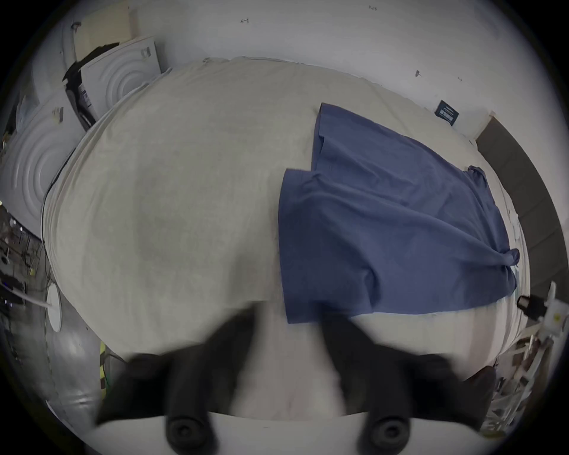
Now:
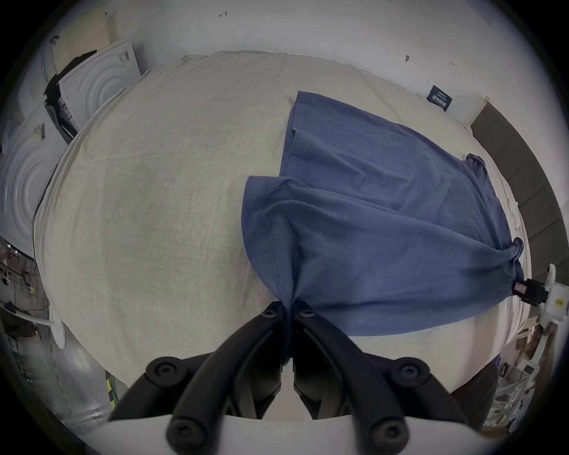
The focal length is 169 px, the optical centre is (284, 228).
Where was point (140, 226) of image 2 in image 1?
[181, 203]
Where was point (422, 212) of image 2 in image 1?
[425, 210]
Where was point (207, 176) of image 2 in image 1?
[248, 166]
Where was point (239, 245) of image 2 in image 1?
[278, 222]
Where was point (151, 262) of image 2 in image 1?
[191, 233]
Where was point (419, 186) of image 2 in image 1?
[422, 189]
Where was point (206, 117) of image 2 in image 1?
[240, 116]
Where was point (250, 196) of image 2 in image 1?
[287, 184]
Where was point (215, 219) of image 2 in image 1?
[257, 200]
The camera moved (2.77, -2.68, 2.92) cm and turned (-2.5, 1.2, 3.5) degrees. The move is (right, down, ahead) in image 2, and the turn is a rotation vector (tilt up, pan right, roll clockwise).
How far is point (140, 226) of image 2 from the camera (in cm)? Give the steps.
Same point in image 1: (181, 203)
Lens distortion: too large to triangulate
Depth ≈ 13.5 cm
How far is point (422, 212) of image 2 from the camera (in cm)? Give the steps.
Same point in image 1: (425, 210)
Lens distortion: too large to triangulate
Depth ≈ 16.5 cm
